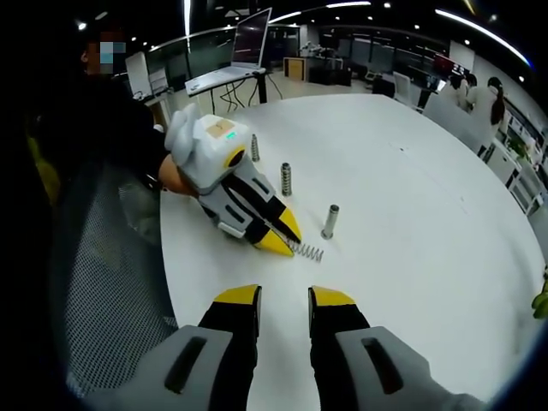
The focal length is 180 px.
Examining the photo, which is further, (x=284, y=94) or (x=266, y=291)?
(x=284, y=94)

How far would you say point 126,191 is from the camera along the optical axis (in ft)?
0.796

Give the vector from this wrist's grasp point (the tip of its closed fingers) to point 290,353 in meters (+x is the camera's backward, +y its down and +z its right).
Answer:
(-0.026, 0.096, 0.006)

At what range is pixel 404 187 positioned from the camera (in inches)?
12.03

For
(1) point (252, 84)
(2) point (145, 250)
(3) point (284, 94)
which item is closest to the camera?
(2) point (145, 250)

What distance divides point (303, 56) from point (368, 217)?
554.5 cm

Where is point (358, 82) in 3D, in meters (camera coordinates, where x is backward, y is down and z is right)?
(-4.006, -3.707, 2.259)

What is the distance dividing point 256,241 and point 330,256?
0.324 ft

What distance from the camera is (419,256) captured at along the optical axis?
0.695 ft

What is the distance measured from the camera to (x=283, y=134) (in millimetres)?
442

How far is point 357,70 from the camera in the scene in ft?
12.168

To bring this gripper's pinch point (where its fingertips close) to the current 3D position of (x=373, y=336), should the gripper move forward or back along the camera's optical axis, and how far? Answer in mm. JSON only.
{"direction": "back", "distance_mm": 77}

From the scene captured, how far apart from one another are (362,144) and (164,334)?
21.49 inches

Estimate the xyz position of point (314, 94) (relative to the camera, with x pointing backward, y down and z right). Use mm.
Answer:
(-3211, -2398, 700)

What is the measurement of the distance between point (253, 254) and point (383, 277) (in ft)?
0.584

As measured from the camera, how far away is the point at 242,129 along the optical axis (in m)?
0.155

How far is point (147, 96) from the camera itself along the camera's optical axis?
1383 mm

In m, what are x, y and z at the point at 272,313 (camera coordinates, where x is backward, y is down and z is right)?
(-0.183, 0.120, -0.010)

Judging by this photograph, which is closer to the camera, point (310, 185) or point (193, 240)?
point (193, 240)

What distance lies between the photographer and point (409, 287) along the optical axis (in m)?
0.185

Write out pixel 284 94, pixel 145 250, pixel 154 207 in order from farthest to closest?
pixel 284 94 → pixel 154 207 → pixel 145 250

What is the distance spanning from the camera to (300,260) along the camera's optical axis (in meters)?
0.226

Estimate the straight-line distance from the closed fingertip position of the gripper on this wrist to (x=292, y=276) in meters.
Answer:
0.090

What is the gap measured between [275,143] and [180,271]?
34.1 cm

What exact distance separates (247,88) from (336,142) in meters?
4.143

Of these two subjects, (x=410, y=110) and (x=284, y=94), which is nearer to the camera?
(x=410, y=110)

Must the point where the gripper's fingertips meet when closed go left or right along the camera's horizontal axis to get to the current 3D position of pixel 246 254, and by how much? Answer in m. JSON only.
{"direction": "left", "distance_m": 0.051}
